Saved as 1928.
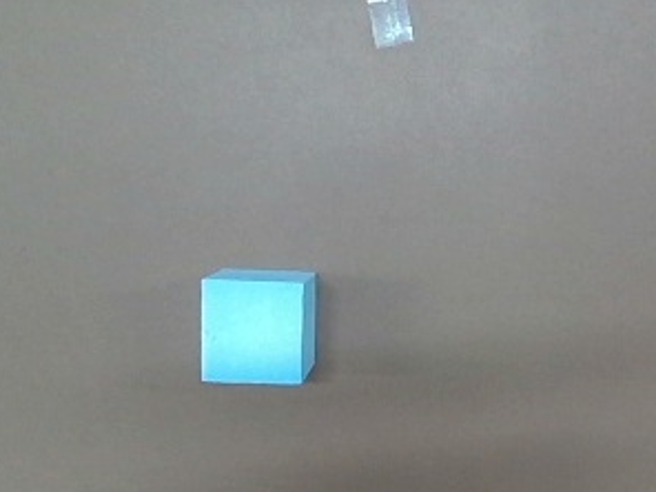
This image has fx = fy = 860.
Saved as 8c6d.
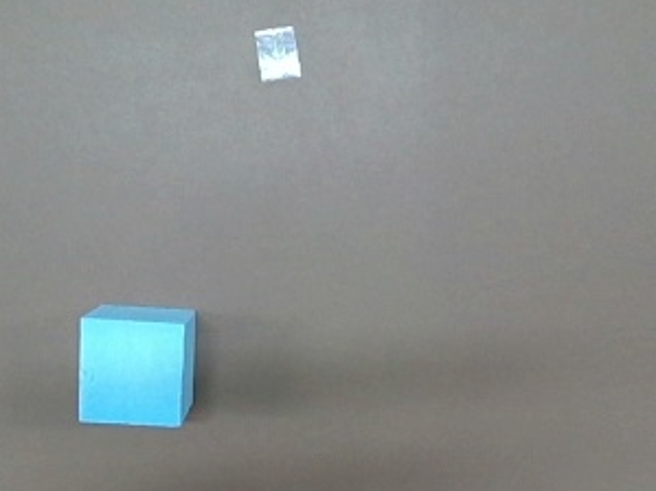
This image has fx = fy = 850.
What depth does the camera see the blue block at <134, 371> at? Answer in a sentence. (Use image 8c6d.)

Measured from the camera, the blue block at <134, 371> is 475 mm away.

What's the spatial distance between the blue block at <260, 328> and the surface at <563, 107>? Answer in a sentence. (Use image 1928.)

Measured in 3D, the distance from the blue block at <260, 328> to the surface at <563, 107> is 231 mm.

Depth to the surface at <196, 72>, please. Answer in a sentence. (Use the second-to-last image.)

Looking through the camera, the surface at <196, 72> is about 554 mm away.

